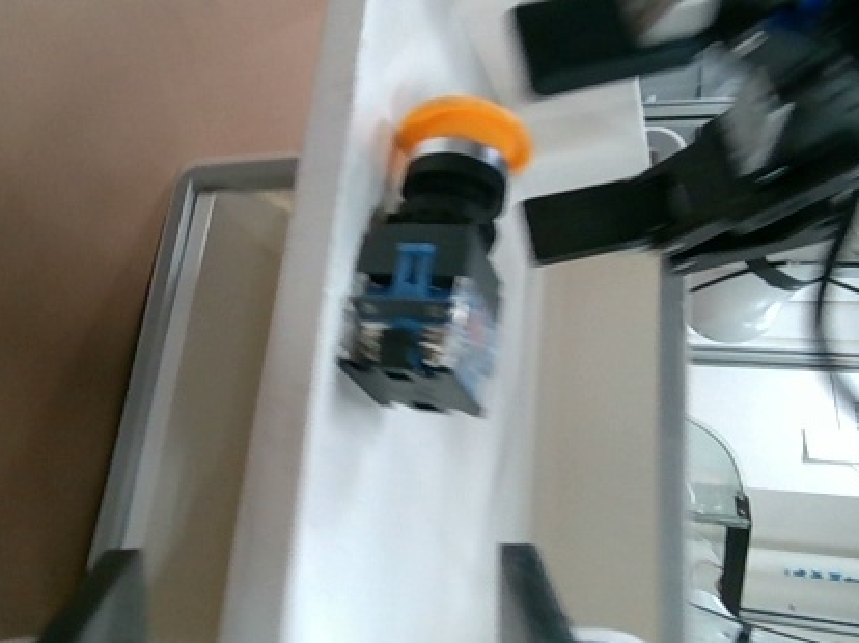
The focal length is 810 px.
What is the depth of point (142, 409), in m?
0.434
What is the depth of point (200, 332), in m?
0.462
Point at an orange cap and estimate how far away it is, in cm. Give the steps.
Location: (463, 117)
Endpoints: (406, 117), (530, 142)
Apparent size = sqrt((530 - 406)**2 + (142 - 117)**2) = 126 px
True size ~ 3.8 cm
Depth = focal length * true size / apparent size = 810 * 3.8 / 126 = 24.4 cm
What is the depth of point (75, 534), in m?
0.407
